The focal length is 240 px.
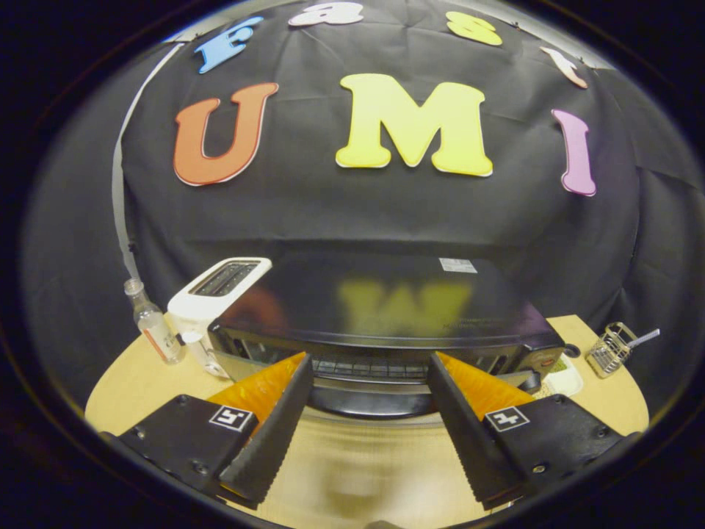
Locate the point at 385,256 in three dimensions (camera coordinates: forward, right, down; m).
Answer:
(0.364, 0.051, -0.015)

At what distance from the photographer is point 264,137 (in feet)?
1.474

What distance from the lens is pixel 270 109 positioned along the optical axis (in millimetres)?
420

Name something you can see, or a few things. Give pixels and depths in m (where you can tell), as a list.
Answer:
- door handle [371, 401]
- toaster oven [382, 315]: 0.208 m

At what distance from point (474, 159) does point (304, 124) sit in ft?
1.314

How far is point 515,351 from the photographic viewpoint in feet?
0.500

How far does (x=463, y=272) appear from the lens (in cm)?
29.7

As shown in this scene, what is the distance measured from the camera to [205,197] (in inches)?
19.26

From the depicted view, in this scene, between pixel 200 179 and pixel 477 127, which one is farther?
pixel 200 179

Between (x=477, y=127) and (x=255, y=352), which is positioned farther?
(x=477, y=127)

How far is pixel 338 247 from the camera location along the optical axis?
1.700 ft

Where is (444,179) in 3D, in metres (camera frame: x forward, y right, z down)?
(0.466, 0.200, -0.218)

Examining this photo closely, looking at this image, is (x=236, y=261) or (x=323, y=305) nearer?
(x=323, y=305)

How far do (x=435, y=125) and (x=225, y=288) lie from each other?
0.567 meters

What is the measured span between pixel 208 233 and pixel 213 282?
0.240 m

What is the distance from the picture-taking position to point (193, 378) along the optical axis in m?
0.304

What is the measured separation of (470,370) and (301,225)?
0.472 m

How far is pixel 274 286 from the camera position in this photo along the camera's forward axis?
268mm
